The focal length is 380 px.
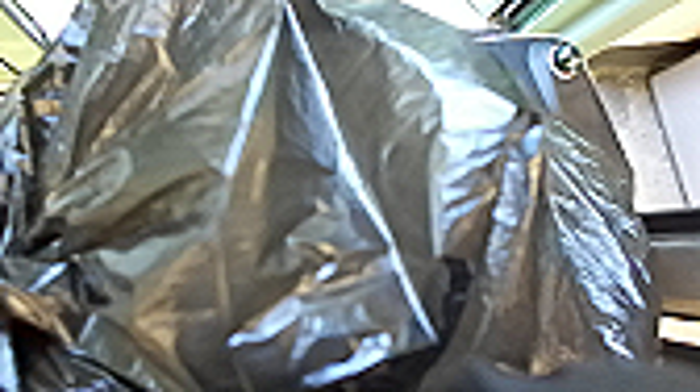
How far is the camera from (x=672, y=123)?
1108 millimetres

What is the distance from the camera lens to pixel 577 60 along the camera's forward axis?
573 mm

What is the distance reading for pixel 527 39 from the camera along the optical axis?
57.3cm

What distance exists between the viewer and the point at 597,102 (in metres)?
0.549

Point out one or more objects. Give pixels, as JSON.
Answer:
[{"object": "trash bag", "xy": [322, 198]}]

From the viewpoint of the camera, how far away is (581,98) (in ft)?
1.806

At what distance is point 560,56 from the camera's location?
56.8cm
